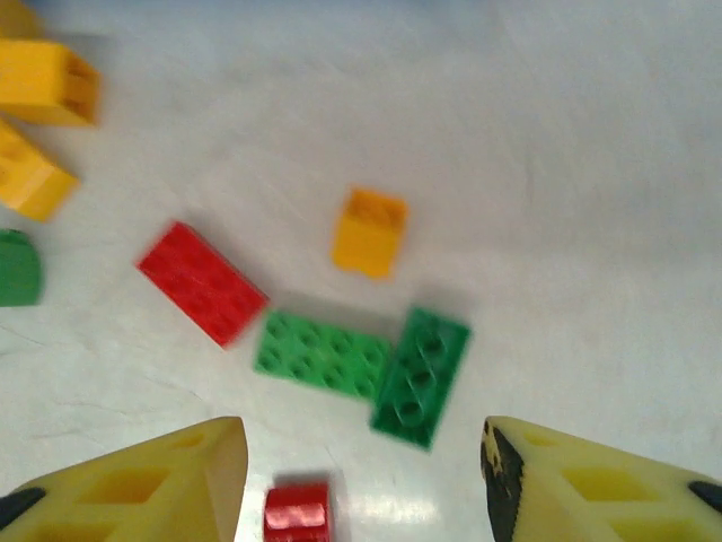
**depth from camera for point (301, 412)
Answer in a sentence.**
Along the camera's viewing axis, point (301, 412) is 23.6 cm out.

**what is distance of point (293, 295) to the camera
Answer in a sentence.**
The distance from the camera to point (293, 295) is 23.9 cm.

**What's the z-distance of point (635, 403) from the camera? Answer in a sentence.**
The distance from the camera to point (635, 403) is 23.2 cm.

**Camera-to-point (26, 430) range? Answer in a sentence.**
The range from the camera to point (26, 430) is 24.0 cm.

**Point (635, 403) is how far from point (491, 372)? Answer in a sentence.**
The real-world distance between point (491, 372) and point (635, 403) is approximately 7.8 cm.

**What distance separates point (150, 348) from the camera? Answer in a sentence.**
The distance between the camera and point (150, 348) comes out to 24.0 cm.

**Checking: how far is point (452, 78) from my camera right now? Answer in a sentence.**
From the lens, point (452, 78) is about 24.3 cm away.

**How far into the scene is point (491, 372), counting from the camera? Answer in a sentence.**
Looking through the camera, point (491, 372) is about 23.5 cm away.

